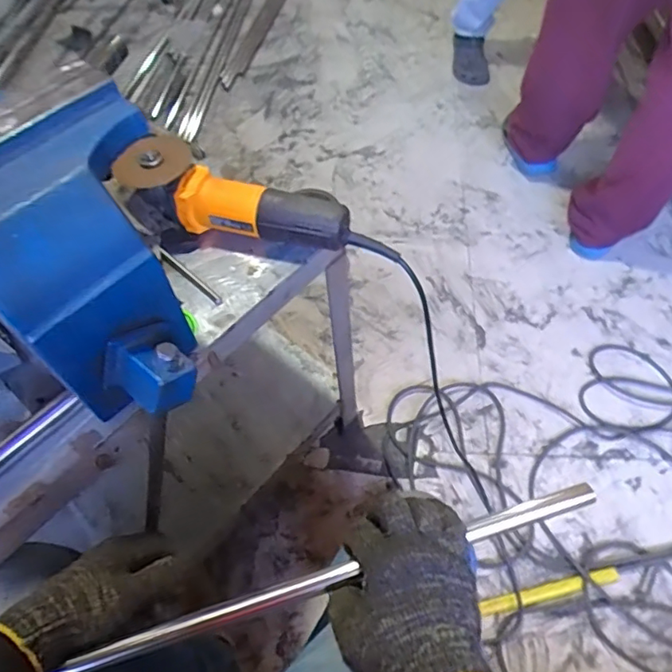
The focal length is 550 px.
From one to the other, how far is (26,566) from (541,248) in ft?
3.85

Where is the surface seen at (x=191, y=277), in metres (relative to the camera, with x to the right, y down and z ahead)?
(-0.168, -0.068, 0.641)

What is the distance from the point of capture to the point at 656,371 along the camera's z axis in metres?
1.11

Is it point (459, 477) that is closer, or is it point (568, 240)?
point (459, 477)

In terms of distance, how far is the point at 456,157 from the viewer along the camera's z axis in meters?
1.46

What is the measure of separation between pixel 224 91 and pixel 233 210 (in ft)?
3.62

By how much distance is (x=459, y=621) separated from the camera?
408 mm

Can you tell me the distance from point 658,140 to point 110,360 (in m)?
1.09

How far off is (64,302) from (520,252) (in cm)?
110.9

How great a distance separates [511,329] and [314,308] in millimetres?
428

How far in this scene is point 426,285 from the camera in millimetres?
1248

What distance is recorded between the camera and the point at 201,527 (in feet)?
2.69

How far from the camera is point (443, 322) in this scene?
1.20 m

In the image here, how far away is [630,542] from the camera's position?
931 millimetres

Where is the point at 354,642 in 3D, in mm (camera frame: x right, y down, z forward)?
(14, 229, 411)

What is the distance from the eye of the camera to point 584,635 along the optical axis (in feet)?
2.83

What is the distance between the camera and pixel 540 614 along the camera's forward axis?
34.78 inches

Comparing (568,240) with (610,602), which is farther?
(568,240)

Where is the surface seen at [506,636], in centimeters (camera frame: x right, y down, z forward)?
(27.0, 47.5, 87.0)

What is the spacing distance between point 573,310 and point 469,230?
1.018 feet

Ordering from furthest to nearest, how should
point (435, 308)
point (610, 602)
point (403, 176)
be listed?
point (403, 176) → point (435, 308) → point (610, 602)

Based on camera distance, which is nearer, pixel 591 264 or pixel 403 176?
pixel 591 264

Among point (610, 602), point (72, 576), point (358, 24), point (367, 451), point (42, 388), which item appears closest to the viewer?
point (72, 576)
